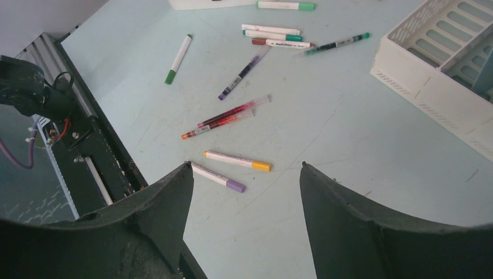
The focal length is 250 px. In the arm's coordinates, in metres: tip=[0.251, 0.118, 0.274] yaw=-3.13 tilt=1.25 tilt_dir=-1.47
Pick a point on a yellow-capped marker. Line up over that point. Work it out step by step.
Yellow-capped marker: at (257, 165)
Spot straight below the gripper: (289, 206)
Error right in the picture ≈ -0.048 m
Error up in the picture ≈ 0.068 m
Picture right, in the arm's axes = (cos(yaw), sin(yaw)) = (cos(-3.13), sin(-3.13)) = (-1.000, -0.012)
Picture up, in the arm's axes = (-sin(yaw), cos(yaw)) = (0.012, -1.000)
Move = error right × picture right + error up × picture up = -0.048 × (-1.000, -0.012) + 0.068 × (0.012, -1.000) = (0.049, -0.067) m
Target = tip + move = (0.251, 0.118) + (0.049, -0.067) = (0.300, 0.051) m
Distance to move = √(0.049² + (-0.067)²) = 0.083 m
Lined up before moving (within 0.02 m)? 0.083 ≥ 0.02, so no
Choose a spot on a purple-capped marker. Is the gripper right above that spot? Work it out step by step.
Purple-capped marker: at (206, 172)
Spot straight below the gripper: (289, 206)
Error right in the picture ≈ -0.140 m
Error up in the picture ≈ 0.060 m
Picture right, in the arm's axes = (cos(yaw), sin(yaw)) = (cos(-3.13), sin(-3.13)) = (-1.000, -0.012)
Picture up, in the arm's axes = (-sin(yaw), cos(yaw)) = (0.012, -1.000)
Move = error right × picture right + error up × picture up = -0.140 × (-1.000, -0.012) + 0.060 × (0.012, -1.000) = (0.141, -0.058) m
Target = tip + move = (0.251, 0.118) + (0.141, -0.058) = (0.392, 0.060) m
Distance to move = √(0.141² + (-0.058)²) = 0.152 m
Lined up (within 0.02 m)? 0.152 ≥ 0.02, so no
